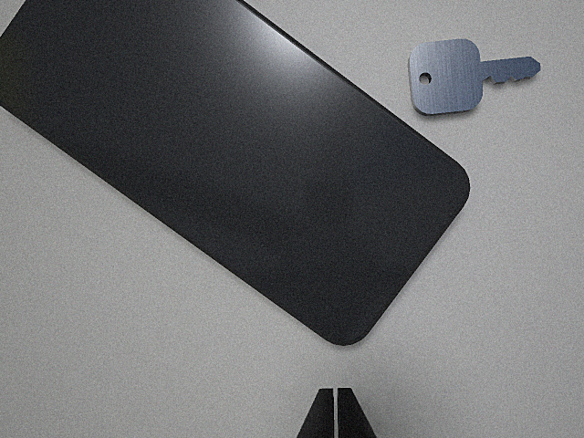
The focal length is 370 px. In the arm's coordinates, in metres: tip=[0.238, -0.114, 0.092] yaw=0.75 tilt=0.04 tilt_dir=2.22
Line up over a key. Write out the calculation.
Key: at (458, 76)
Spot straight below the gripper: (334, 350)
Gap right in the image ≈ 0.042 m
Gap up in the image ≈ 0.091 m
Image right, in the arm's axes = (cos(yaw), sin(yaw)) = (cos(0.75), sin(0.75)) = (0.732, 0.682)
Image up, in the arm's axes = (-sin(yaw), cos(yaw)) = (-0.682, 0.732)
Move = gap right * image right + gap up * image up = 0.042 * (0.732, 0.682) + 0.091 * (-0.682, 0.732) = (-0.031, 0.095) m
New position = tip + move = (0.238, -0.114) + (-0.031, 0.095) = (0.207, -0.019) m
Length of the move = sqrt((-0.031)^2 + 0.095^2) = 0.100 m
Already lined up (within 0.02 m)? 0.100 >= 0.02, so no
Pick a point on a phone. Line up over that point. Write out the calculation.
Phone: at (236, 146)
Spot straight below the gripper: (334, 350)
Gap right in the image ≈ -0.029 m
Gap up in the image ≈ 0.069 m
Image right, in the arm's axes = (cos(yaw), sin(yaw)) = (cos(0.75), sin(0.75)) = (0.732, 0.682)
Image up, in the arm's axes = (-sin(yaw), cos(yaw)) = (-0.682, 0.732)
Move = gap right * image right + gap up * image up = -0.029 * (0.732, 0.682) + 0.069 * (-0.682, 0.732) = (-0.068, 0.031) m
New position = tip + move = (0.238, -0.114) + (-0.068, 0.031) = (0.170, -0.083) m
Length of the move = sqrt((-0.068)^2 + 0.031^2) = 0.075 m
Already lined up (within 0.02 m)? 0.075 >= 0.02, so no
